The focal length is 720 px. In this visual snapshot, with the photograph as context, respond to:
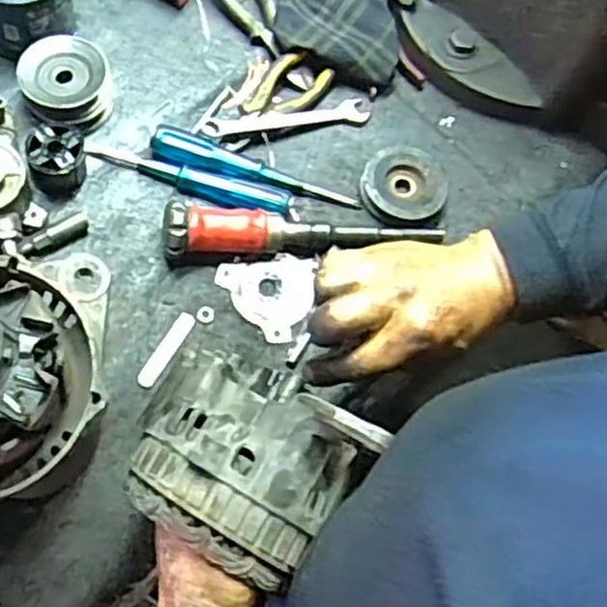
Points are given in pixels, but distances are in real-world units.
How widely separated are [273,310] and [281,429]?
0.199 m

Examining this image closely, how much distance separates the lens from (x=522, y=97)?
2.325ft

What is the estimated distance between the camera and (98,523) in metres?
0.541

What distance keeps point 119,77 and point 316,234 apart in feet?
0.821

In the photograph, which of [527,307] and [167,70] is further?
[167,70]

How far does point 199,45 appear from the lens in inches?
27.43

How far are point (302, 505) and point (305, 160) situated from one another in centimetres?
34.6

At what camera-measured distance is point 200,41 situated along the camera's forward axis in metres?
0.698

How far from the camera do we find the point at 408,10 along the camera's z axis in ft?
2.352

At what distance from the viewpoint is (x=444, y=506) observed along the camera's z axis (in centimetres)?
33.6

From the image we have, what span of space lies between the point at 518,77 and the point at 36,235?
47.3cm

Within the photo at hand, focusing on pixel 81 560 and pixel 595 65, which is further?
pixel 595 65

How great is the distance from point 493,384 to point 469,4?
451 mm

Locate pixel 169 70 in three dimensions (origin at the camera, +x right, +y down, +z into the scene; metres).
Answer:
(-0.132, -0.231, 0.681)

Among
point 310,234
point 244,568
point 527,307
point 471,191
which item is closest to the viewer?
point 244,568

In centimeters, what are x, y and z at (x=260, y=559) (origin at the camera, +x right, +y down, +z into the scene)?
(-2.7, 14.3, 43.3)

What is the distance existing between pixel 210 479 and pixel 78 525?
0.172m

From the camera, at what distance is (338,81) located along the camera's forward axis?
0.708 meters

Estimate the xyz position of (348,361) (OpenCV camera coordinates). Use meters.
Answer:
(0.025, 0.034, 0.463)

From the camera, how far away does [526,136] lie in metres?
0.718

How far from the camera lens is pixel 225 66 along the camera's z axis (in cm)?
69.7

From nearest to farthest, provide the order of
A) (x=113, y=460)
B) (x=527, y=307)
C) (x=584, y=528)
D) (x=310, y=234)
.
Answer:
1. (x=584, y=528)
2. (x=527, y=307)
3. (x=113, y=460)
4. (x=310, y=234)
